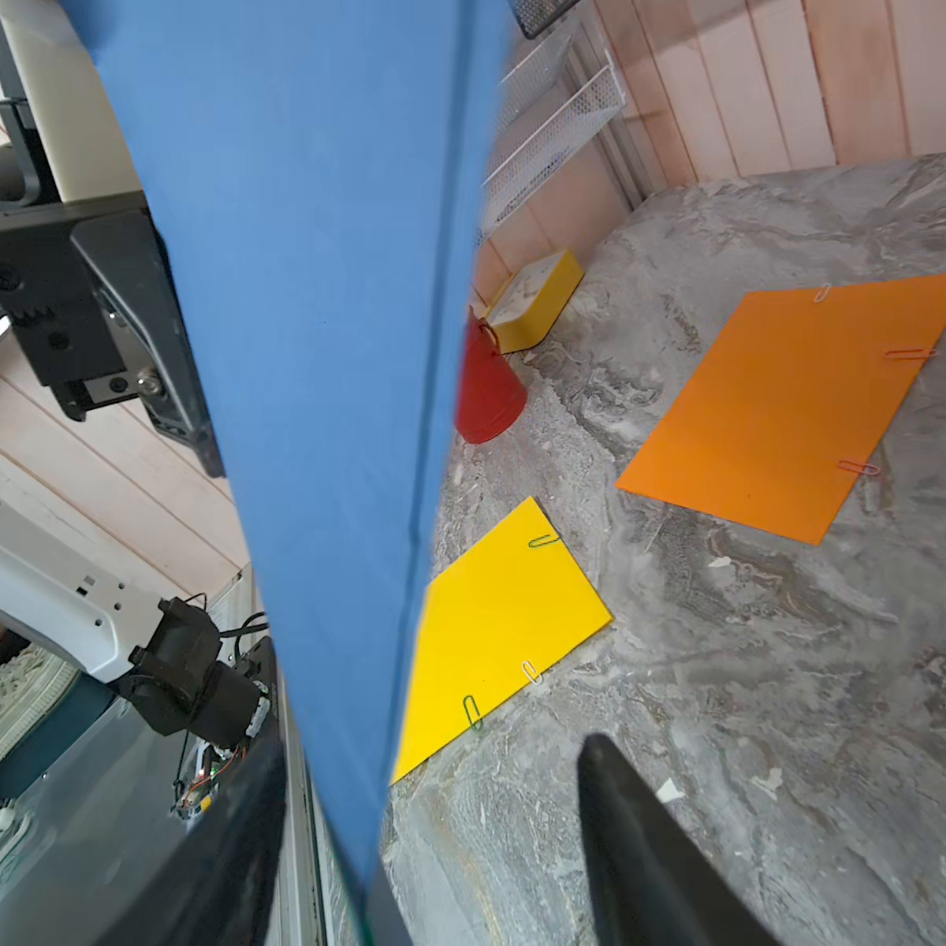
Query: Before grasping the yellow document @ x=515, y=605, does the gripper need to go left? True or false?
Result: false
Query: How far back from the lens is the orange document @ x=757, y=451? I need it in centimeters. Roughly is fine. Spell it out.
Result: thirty-seven centimetres
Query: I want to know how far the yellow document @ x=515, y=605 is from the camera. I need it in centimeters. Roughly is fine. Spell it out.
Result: forty-two centimetres
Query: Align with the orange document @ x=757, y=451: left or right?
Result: right
